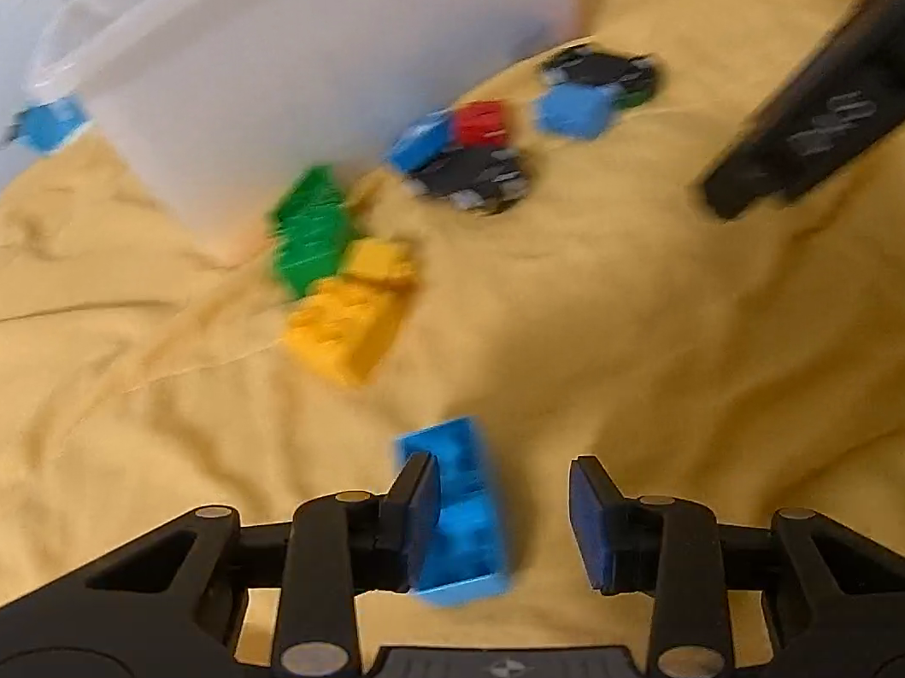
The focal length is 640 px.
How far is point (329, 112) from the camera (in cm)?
27.0
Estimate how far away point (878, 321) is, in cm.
17.4
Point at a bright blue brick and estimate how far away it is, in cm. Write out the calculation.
Location: (423, 143)
Endpoints: (392, 166), (449, 120)
Apparent size = sqrt((449 - 392)**2 + (166 - 120)**2) = 73 px
Real size ~ 3.3 cm
Depth = focal length * real size / apparent size = 640 * 3.3 / 73 = 28.9 cm
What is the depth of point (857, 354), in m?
0.169
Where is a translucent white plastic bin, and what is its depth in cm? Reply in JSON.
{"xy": [328, 8], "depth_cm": 23.5}
